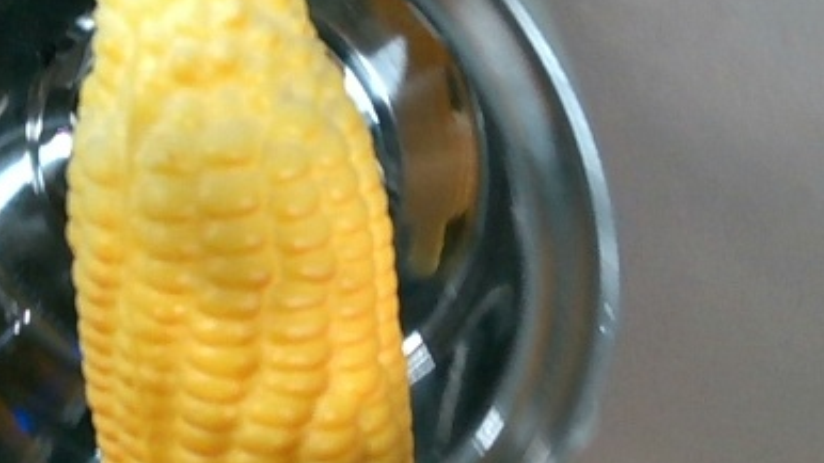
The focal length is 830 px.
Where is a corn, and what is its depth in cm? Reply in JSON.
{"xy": [227, 197], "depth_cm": 9.5}
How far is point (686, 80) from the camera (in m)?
0.297
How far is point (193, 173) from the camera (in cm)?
9.4
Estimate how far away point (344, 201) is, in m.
0.101
